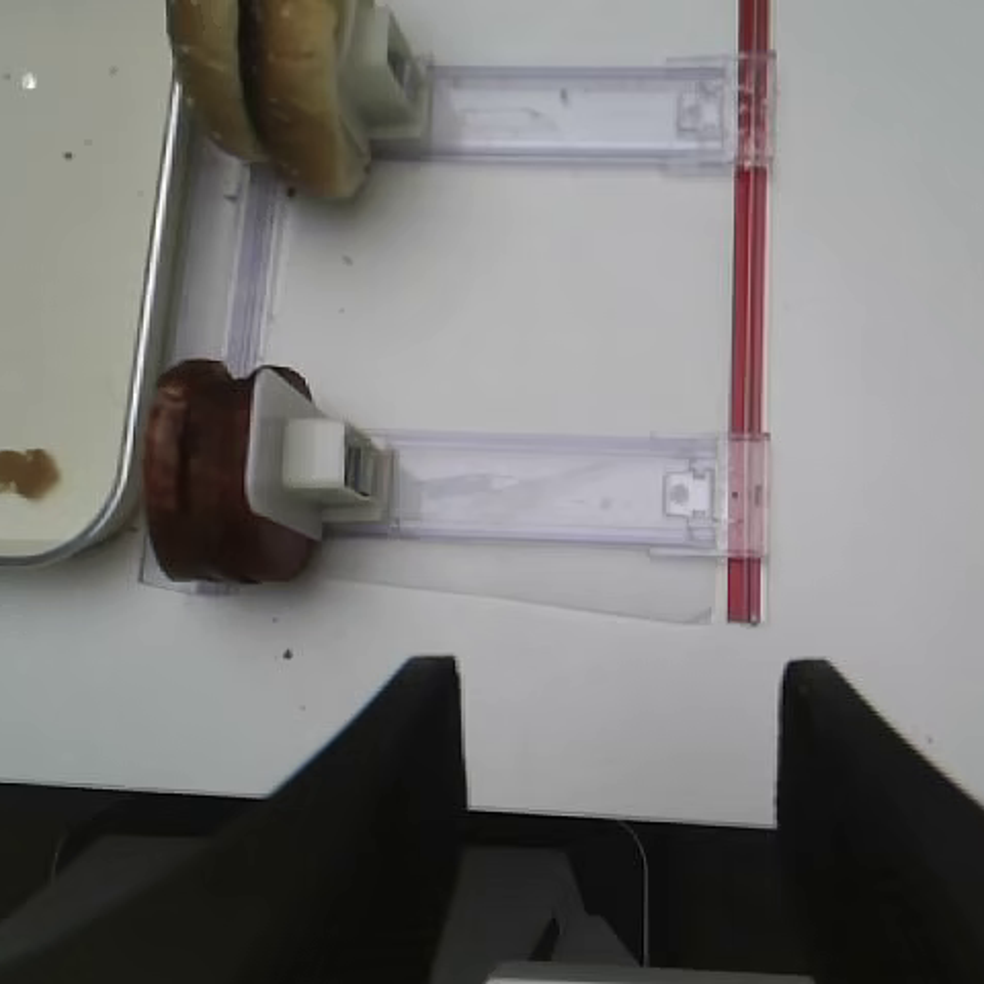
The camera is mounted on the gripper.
Find the left/right offset of the red strip @ (x=747, y=400) relative to the tips of the gripper.
a: 4.1 cm to the right b: 4.1 cm to the left
-> a
would 40 cm of forward travel leave the gripper short of the red strip @ (x=747, y=400)
a: Yes b: No
-> b
